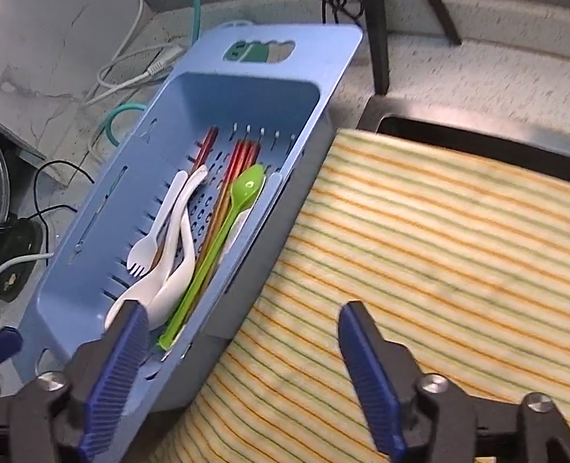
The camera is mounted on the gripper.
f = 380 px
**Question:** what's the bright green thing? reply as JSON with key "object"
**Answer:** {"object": "spoon"}

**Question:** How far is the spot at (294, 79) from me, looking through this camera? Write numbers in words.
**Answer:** Two hundred fifty-nine millimetres.

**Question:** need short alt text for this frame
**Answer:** Wrist-camera view of a blue utensil basket beside a striped cloth, with gripper fingers in the foreground.

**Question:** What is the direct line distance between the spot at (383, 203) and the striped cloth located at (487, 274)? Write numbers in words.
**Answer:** Eighty-three millimetres.

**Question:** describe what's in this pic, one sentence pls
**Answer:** A robot gripper is positioned over a striped surface next to a blue plastic basket holding spoons, chopsticks and other utensils, with cables and a speckled countertop behind.

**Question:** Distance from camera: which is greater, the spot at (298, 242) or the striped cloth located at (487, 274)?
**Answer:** The spot at (298, 242).

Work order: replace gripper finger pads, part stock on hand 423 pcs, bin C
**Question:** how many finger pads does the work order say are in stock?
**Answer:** The work order lists 423 pcs in stock.

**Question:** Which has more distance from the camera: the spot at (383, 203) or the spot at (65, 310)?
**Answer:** The spot at (65, 310).

